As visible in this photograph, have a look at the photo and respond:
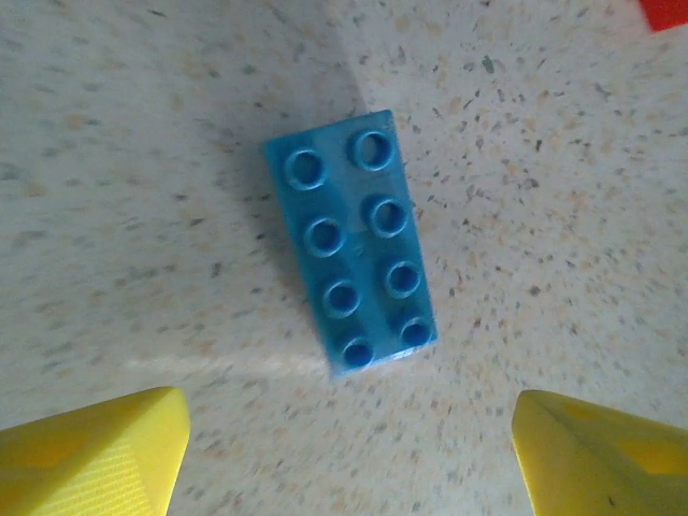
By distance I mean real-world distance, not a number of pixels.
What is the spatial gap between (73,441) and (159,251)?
0.178ft

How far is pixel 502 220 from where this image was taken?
0.133 meters

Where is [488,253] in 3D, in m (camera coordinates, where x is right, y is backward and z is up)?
(0.047, -0.135, 0.001)

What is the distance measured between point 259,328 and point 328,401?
34 millimetres

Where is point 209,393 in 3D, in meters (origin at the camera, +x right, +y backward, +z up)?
(-0.041, -0.126, -0.041)

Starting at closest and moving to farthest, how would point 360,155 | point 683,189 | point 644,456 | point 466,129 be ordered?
1. point 644,456
2. point 360,155
3. point 466,129
4. point 683,189

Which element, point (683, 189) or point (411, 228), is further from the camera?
point (683, 189)

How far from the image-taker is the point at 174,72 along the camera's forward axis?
0.103m

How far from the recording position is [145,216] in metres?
0.110

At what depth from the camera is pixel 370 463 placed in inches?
5.72

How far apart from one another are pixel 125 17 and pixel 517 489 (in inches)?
7.97

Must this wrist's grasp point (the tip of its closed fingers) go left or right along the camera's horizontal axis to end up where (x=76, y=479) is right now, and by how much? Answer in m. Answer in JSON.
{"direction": "left", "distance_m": 0.039}

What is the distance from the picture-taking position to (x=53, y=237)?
106 mm

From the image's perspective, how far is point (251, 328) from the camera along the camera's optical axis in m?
0.124

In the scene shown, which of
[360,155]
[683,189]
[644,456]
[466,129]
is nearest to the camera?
[644,456]

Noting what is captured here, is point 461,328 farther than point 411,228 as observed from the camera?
Yes

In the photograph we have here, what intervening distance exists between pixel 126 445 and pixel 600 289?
0.152 meters

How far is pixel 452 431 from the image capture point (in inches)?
5.89

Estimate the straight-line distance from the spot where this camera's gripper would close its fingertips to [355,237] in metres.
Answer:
0.040

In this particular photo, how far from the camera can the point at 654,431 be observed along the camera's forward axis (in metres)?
0.070

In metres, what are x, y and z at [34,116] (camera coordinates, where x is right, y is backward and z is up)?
(-0.074, -0.099, 0.034)

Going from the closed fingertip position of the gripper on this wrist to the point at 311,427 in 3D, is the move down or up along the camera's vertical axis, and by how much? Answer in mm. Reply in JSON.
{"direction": "down", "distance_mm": 21}

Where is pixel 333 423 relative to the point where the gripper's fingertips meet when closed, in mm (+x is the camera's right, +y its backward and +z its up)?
(-5, -45, -20)

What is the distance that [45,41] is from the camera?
0.096 meters

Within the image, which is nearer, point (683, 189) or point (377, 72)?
point (377, 72)

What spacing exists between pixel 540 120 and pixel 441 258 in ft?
0.169
